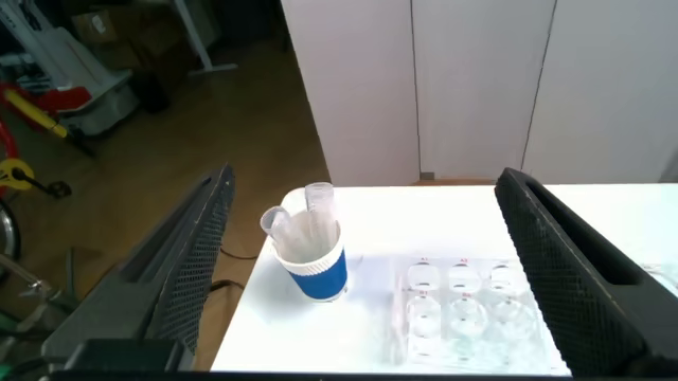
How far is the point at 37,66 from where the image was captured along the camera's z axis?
2.64m

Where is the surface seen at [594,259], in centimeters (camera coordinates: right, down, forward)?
(6.3, 1.7, 8.2)

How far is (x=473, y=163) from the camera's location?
1395 millimetres

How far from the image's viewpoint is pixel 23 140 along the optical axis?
3.03 metres

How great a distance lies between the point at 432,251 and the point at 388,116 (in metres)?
0.92

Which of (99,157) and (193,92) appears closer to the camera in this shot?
(99,157)

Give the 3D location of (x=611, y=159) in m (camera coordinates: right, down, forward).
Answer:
(0.862, -0.093, 1.049)

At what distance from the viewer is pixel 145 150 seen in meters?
2.41

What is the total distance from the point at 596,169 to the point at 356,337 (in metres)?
1.14

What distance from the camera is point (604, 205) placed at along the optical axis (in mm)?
412

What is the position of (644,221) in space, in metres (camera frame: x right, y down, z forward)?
(0.354, 0.037, 0.386)

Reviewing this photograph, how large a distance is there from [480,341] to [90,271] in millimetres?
1919

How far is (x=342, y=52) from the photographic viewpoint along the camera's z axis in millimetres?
1041

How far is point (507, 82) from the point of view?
1138mm

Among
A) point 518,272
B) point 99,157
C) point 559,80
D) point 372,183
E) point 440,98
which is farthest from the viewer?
point 99,157

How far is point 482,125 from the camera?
4.162ft

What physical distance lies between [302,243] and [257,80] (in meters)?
2.68

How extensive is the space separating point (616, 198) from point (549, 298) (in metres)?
0.43

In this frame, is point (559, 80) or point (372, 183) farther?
point (372, 183)

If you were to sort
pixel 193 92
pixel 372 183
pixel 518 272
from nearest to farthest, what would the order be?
pixel 518 272
pixel 372 183
pixel 193 92

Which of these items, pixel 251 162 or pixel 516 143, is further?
pixel 251 162

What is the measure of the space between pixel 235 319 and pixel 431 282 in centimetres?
23.9

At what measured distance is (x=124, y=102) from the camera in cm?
290.5
